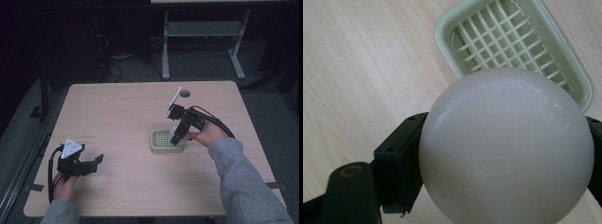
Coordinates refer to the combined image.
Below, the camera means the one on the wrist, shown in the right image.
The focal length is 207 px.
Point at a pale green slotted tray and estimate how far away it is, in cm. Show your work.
Pixel: (516, 43)
Edges: (437, 21), (577, 57)
Apparent span = sqrt((577 - 437)**2 + (57 - 21)**2) = 145 px
Physical span ~ 10.8 cm
Depth = focal length * physical span / apparent span = 207 * 10.8 / 145 = 15.4 cm
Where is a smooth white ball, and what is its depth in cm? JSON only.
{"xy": [506, 142], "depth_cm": 7.1}
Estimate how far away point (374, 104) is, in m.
0.198
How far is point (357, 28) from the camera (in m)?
0.194
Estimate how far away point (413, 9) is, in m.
0.189
